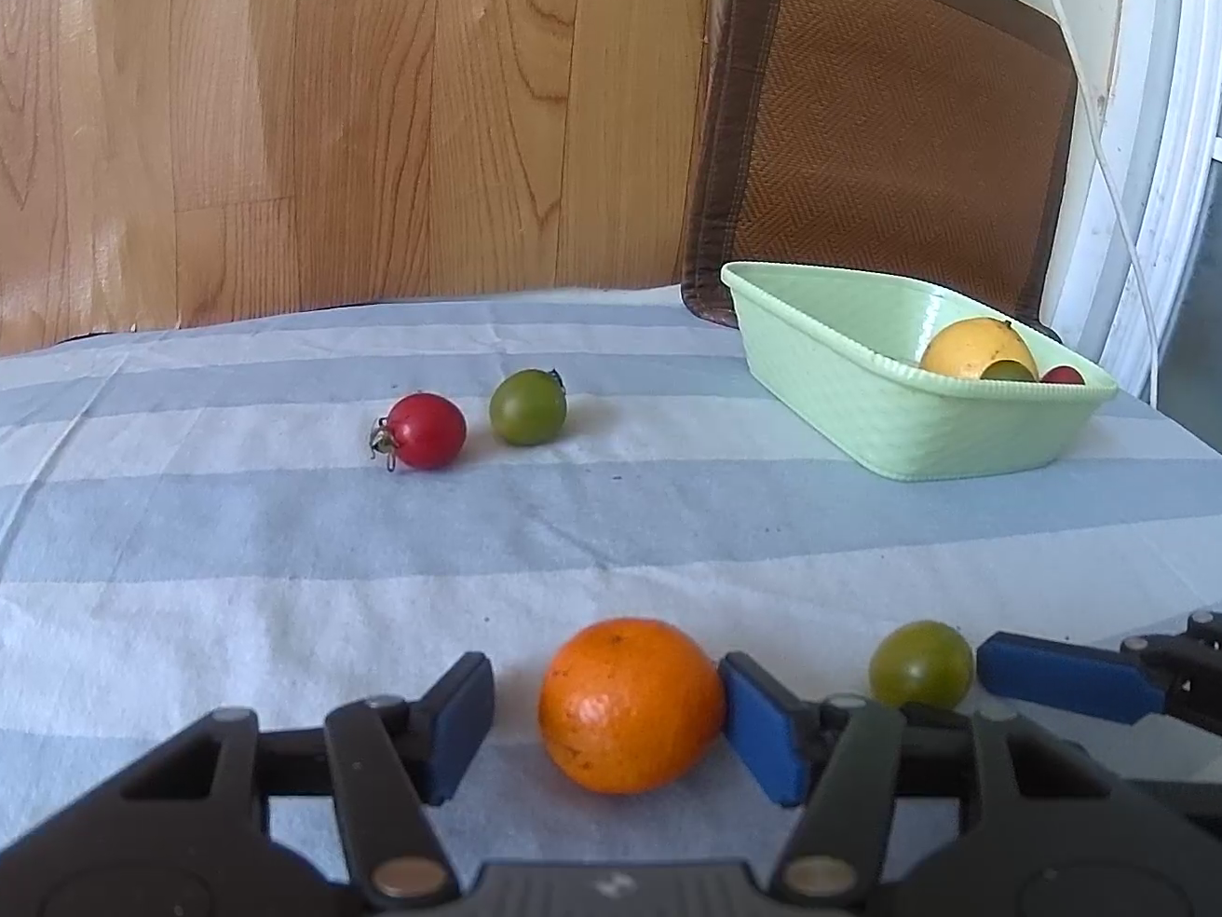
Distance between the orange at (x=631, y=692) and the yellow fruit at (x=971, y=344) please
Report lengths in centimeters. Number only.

25.7

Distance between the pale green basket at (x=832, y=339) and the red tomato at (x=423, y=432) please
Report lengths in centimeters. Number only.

15.9

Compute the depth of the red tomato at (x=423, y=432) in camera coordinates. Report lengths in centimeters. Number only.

23.5

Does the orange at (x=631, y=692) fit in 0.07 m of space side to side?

yep

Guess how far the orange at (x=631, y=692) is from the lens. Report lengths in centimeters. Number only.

13.0

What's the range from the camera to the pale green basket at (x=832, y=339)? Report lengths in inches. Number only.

10.2

